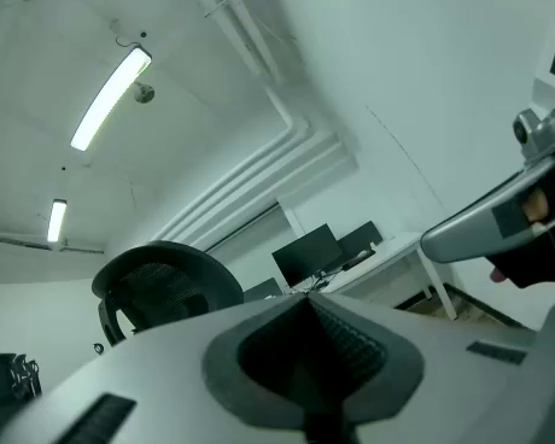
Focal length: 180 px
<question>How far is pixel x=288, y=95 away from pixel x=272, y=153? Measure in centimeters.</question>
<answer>82.5</answer>
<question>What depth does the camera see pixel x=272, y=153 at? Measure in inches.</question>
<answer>65.8</answer>
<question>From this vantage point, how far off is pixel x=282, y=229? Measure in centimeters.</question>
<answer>221.7</answer>
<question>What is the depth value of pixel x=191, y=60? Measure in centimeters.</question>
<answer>140.8</answer>
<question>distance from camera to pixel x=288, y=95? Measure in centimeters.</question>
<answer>180.4</answer>
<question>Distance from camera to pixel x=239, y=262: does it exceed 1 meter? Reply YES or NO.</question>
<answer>YES</answer>
